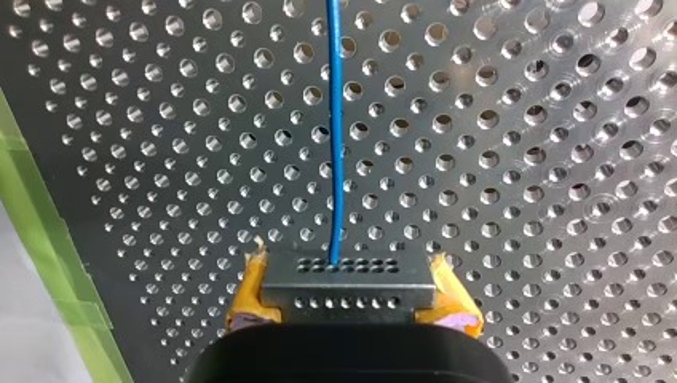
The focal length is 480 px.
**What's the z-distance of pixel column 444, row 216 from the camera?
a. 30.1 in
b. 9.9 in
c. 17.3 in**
b

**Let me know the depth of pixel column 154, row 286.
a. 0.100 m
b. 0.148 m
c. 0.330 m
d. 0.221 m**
c

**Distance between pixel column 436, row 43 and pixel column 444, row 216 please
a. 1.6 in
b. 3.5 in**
b

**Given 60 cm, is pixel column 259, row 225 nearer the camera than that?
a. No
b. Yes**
b

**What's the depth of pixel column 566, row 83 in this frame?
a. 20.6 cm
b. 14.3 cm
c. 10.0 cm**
a

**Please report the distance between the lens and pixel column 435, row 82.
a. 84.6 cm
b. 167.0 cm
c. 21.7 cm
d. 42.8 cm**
c

